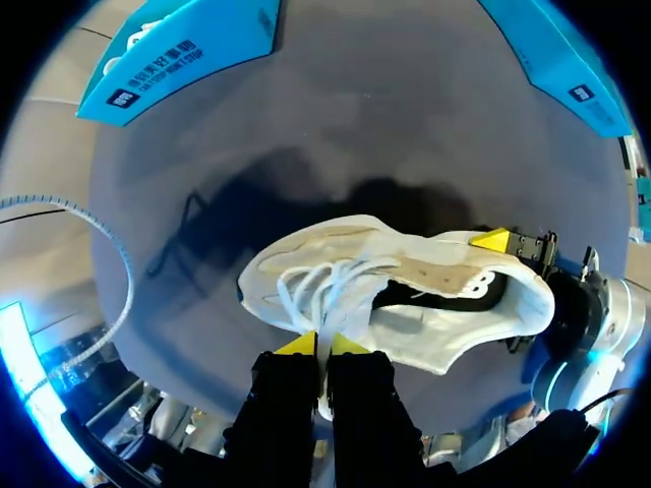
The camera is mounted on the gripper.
pixel (493, 240) depth value (m) = 0.147
range to pixel (346, 100) (m) = 0.197
distance camera to pixel (194, 158) (m) = 0.233
farthest of pixel (442, 357) and pixel (164, 240) = pixel (164, 240)
